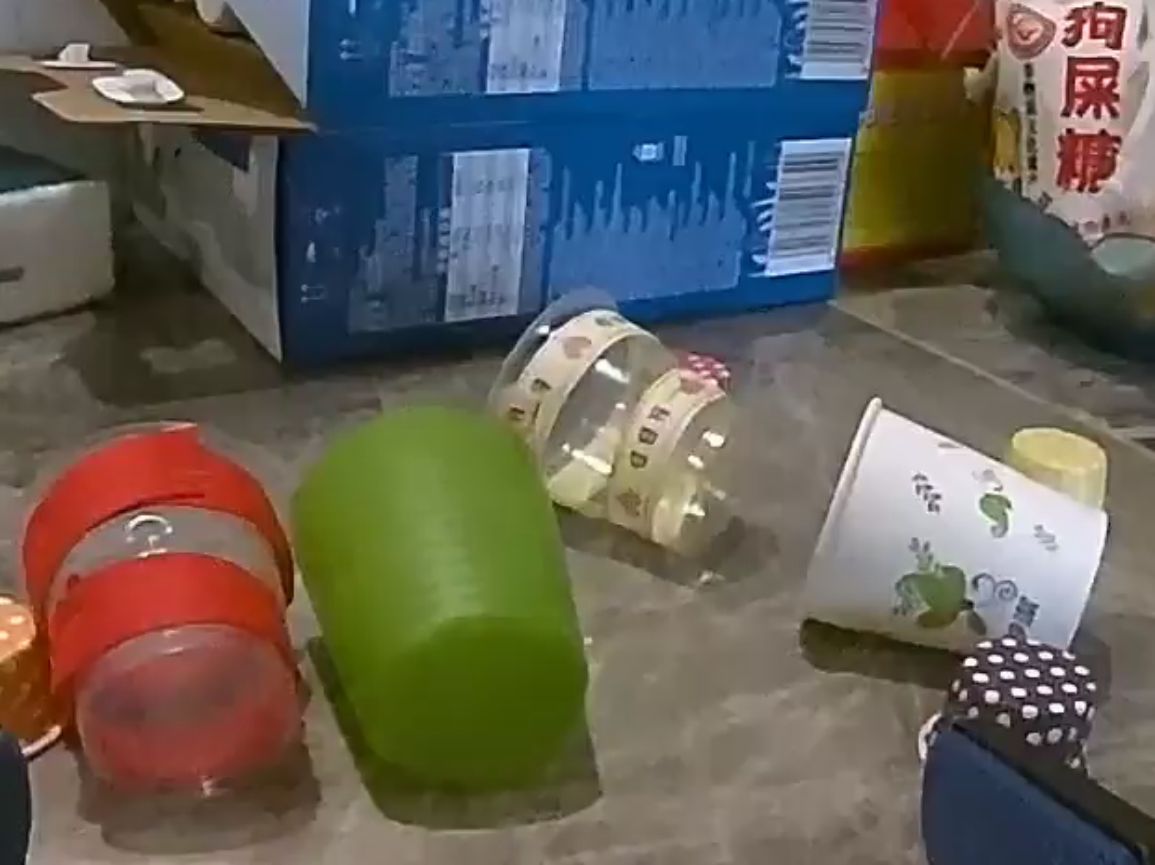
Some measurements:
(1) So that the arms' paths don't cross, which object should the right-hand arm in the image handle, the paper cup at [942, 551] or the green plastic cup at [426, 525]?
Solution: The paper cup
(2) Which way, left or right in the image, would the green plastic cup at [426, 525] be shoved if the paper cup at [942, 551] were pushed straight into it?
Solution: Left
